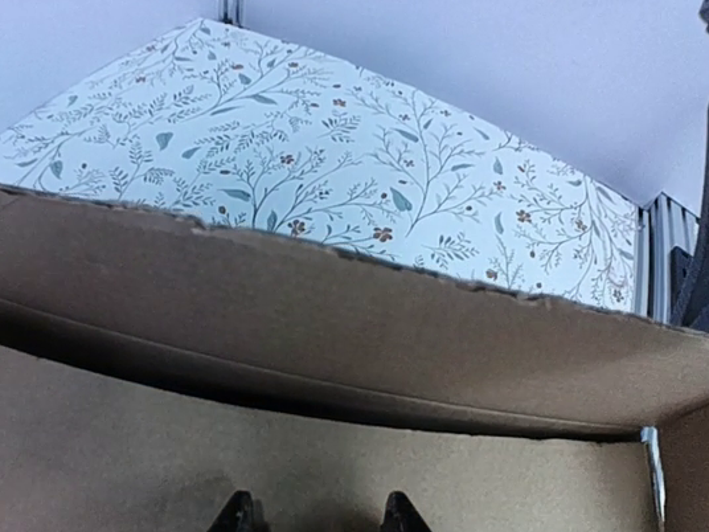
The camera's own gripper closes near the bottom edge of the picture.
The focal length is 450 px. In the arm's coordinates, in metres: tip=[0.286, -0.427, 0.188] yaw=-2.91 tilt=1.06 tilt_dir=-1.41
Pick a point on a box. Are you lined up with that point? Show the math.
Box: at (159, 357)
Where the gripper would land if it went straight down: (318, 516)
Error right in the picture ≈ -0.042 m
Error up in the picture ≈ 0.038 m
Picture right, in the arm's axes = (cos(yaw), sin(yaw)) = (cos(-2.91), sin(-2.91)) = (-0.973, -0.230)
Picture up, in the arm's axes = (-sin(yaw), cos(yaw)) = (0.230, -0.973)
Move = error right × picture right + error up × picture up = -0.042 × (-0.973, -0.230) + 0.038 × (0.230, -0.973) = (0.050, -0.027) m
Goal = tip + move = (0.286, -0.427) + (0.050, -0.027) = (0.336, -0.454) m
Length of the move = √(0.050² + (-0.027)²) = 0.057 m
Lined up (within 0.02 m)? 0.057 ≥ 0.02, so no
